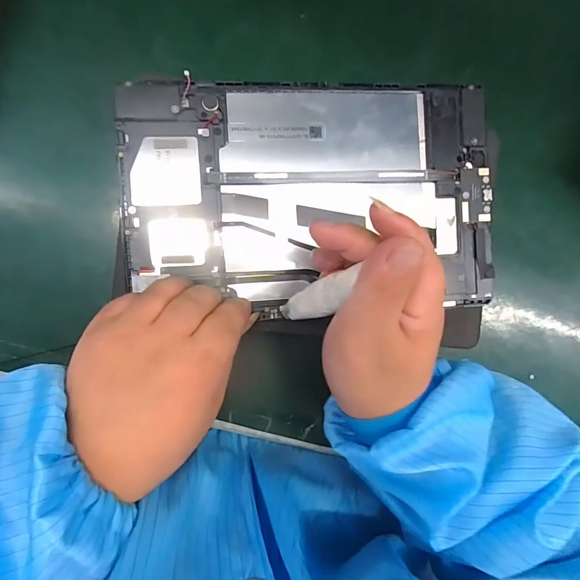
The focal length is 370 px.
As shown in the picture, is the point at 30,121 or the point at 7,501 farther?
the point at 30,121

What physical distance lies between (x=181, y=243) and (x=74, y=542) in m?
0.156

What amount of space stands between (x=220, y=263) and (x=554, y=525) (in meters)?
0.220

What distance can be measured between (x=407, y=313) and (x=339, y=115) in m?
0.148

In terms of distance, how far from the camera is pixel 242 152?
0.234m

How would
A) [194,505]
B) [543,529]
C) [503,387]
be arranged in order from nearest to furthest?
[543,529] → [194,505] → [503,387]

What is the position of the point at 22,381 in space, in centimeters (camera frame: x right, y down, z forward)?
(-12.8, 4.4, 17.7)

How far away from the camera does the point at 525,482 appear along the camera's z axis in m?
0.185

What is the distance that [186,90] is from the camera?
227mm

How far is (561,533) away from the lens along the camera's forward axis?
17.5 cm

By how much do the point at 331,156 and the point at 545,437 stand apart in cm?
20.4

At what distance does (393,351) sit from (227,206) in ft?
0.448

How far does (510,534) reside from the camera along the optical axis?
17.7 centimetres

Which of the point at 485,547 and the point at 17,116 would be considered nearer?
the point at 485,547

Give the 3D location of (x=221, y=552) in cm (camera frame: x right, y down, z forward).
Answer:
(-3.5, 13.4, 18.9)

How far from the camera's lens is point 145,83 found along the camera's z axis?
22.5cm

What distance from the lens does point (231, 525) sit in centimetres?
20.4

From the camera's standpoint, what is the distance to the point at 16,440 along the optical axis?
0.163m

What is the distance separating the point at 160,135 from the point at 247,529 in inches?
9.24

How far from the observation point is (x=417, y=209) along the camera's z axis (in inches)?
9.86

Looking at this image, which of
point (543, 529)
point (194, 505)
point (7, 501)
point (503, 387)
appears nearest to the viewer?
point (7, 501)

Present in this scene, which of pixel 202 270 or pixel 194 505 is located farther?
pixel 202 270

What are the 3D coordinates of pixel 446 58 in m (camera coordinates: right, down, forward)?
(0.117, -0.174, 0.278)
